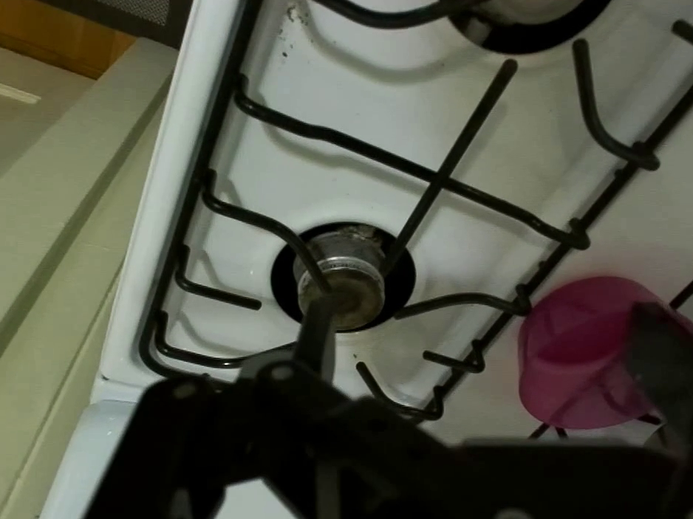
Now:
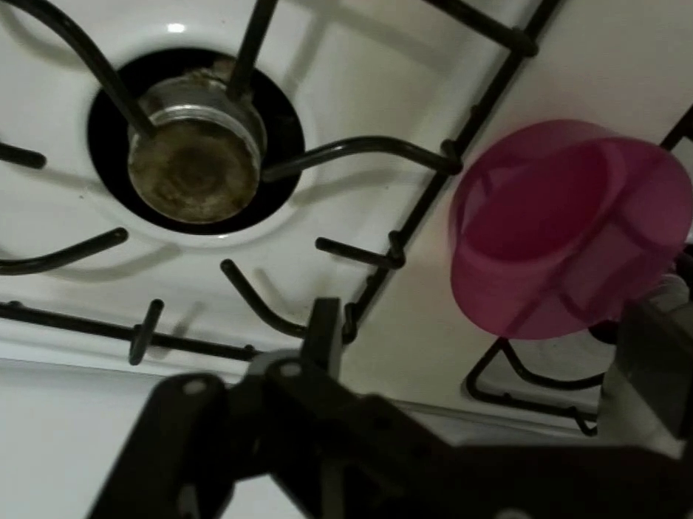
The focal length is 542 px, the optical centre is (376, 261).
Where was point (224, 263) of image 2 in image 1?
[358, 366]
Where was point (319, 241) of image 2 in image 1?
[425, 353]
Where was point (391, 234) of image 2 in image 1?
[473, 342]
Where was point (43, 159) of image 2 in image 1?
[259, 303]
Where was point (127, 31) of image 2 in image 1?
[310, 213]
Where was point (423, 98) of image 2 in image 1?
[503, 252]
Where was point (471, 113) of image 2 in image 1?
[539, 267]
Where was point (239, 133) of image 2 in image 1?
[374, 276]
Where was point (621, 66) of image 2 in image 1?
[653, 238]
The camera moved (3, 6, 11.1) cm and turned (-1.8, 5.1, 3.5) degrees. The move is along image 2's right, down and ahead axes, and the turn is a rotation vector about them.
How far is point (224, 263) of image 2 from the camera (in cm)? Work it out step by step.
In image 1: (358, 366)
Lens distortion: small
Corrected for the turn = (358, 366) rotated by (1.8, -5.1, -3.5) degrees = (316, 351)
Parallax in x = 316 − 224 = 92 px
Pixels from centre = 316 − 376 = -60 px
Depth = (focal length × move right − pixels from centre × move ahead) / parallax = (542 × 3 − (-60) × 11.1) / 92 = (1626 − (-666)) / 92 = 2292 / 92 = 24.9 cm
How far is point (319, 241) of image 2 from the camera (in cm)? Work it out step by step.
In image 1: (425, 353)
Lens distortion: small
Corrected for the turn = (425, 353) rotated by (1.8, -5.1, -3.5) degrees = (381, 334)
Parallax in y = 334 − 241 = 93 px
Pixels from centre = 334 − 261 = 73 px
Depth = (focal length × move down − pixels from centre × move ahead) / parallax = (542 × 6 − 73 × 11.1) / 93 = (3252 − 810.3) / 93 = 2441.7 / 93 = 26.3 cm
